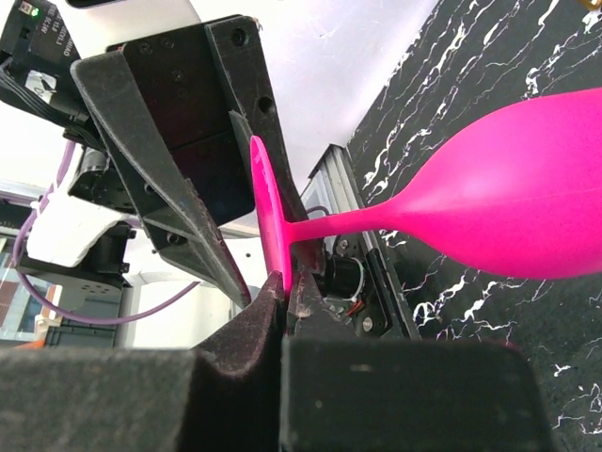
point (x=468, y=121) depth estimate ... 49cm
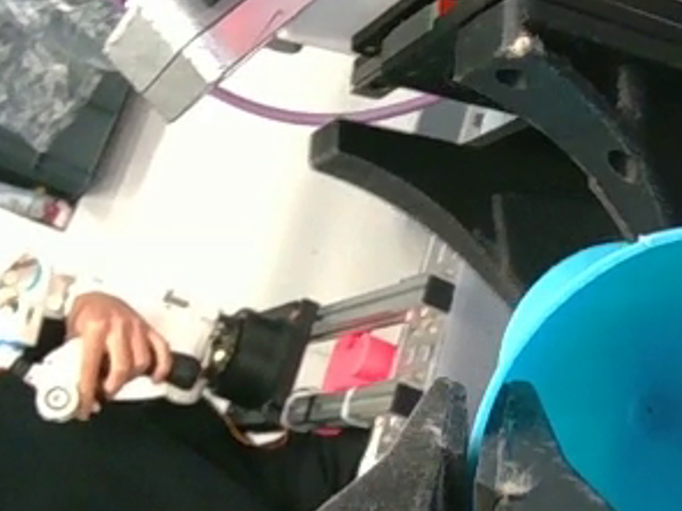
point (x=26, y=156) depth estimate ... 227cm
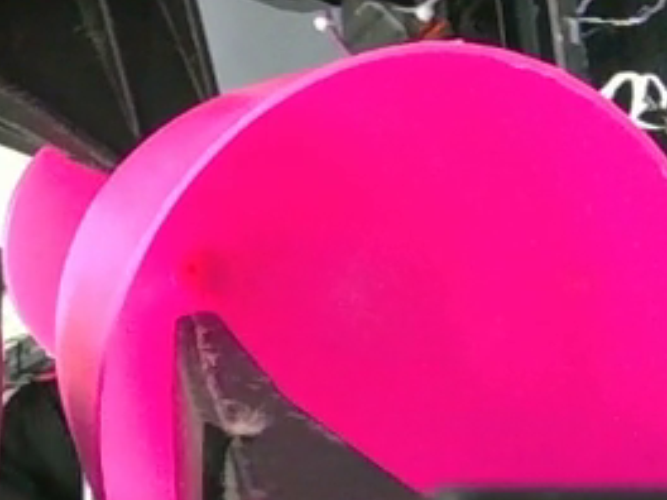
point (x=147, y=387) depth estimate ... 16cm
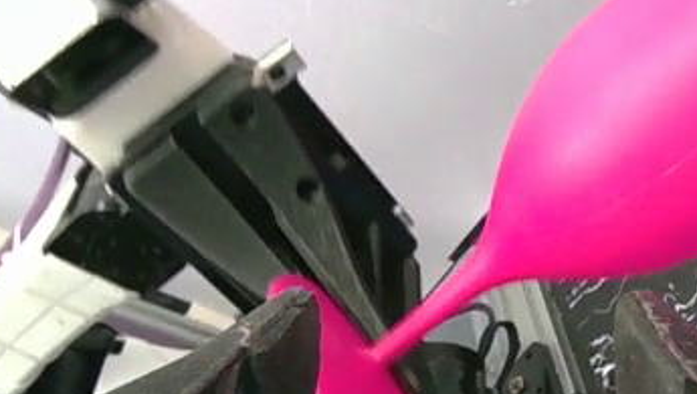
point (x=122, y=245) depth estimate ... 44cm
